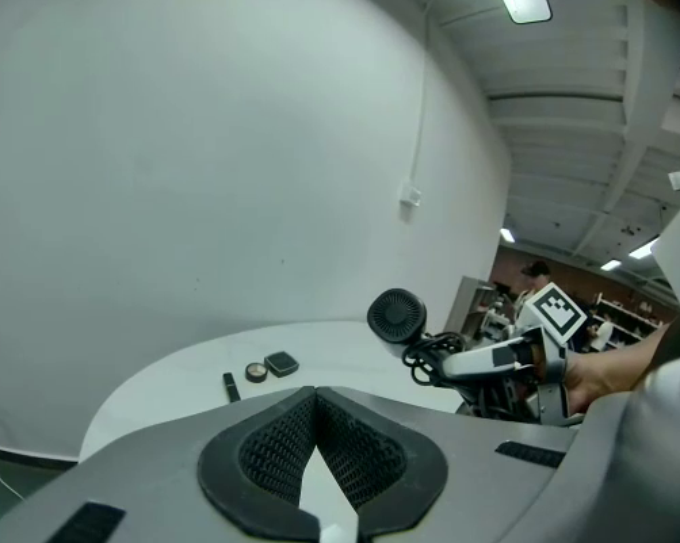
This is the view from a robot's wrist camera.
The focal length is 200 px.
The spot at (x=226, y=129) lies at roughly 41.9 cm from the camera.
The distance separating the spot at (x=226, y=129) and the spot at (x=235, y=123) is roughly 2.7 cm.
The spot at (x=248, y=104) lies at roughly 43.2 cm from the camera.
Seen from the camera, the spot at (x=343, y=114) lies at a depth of 61.2 cm.
